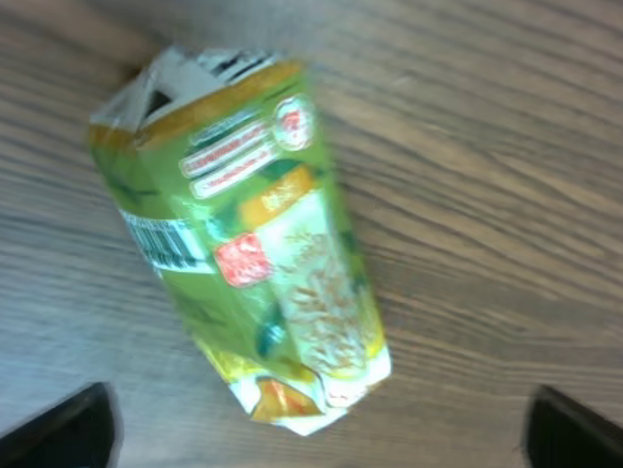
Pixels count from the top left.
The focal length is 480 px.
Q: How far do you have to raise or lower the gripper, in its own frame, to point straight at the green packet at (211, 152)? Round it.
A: 4 centimeters up.
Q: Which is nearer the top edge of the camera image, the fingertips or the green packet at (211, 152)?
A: The green packet at (211, 152).
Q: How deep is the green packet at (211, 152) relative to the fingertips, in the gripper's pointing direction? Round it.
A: ~3 centimeters.
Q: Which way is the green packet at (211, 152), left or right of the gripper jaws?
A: Left.
